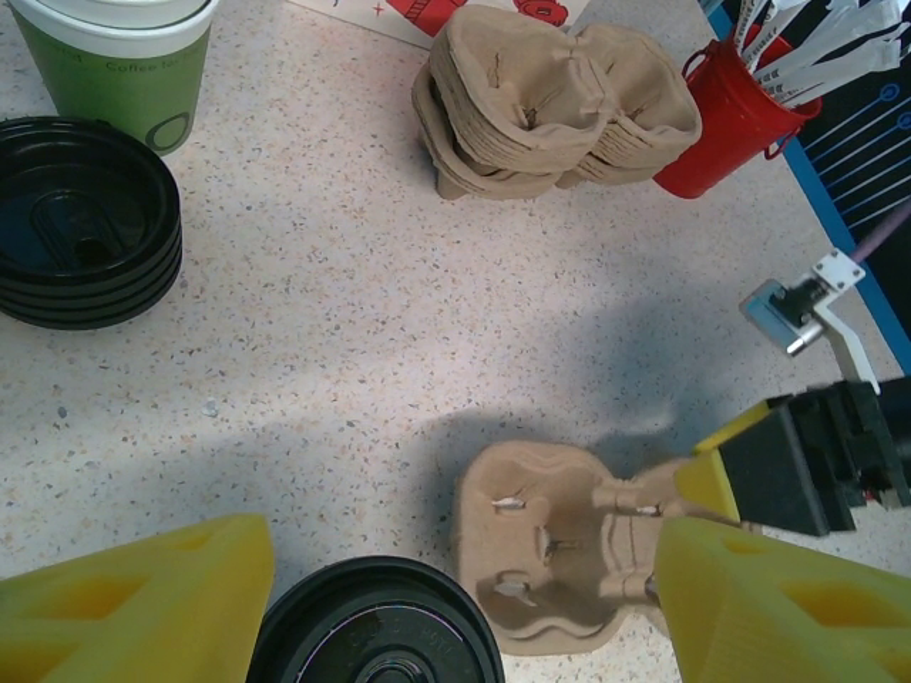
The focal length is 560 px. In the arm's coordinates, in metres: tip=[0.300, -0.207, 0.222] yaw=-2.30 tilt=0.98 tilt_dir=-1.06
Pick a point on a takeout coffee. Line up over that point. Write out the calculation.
Takeout coffee: at (373, 632)
Where the gripper would land: (328, 566)
Error right in the image ~ 0.014 m
Error up in the image ~ -0.018 m
Image right, in the arm's axes = (cos(yaw), sin(yaw)) = (cos(-2.30), sin(-2.30)) = (-0.666, -0.746)
Image up, in the arm's axes = (-sin(yaw), cos(yaw)) = (0.746, -0.666)
Move = error right * image right + error up * image up = 0.014 * (-0.666, -0.746) + (-0.018) * (0.746, -0.666) = (-0.023, 0.002) m
Target = tip + move = (0.300, -0.207) + (-0.023, 0.002) = (0.277, -0.205) m
Length of the move = sqrt((-0.023)**2 + 0.002**2) = 0.023 m
Lined up already (within 0.02 m)? 0.023 >= 0.02, so no
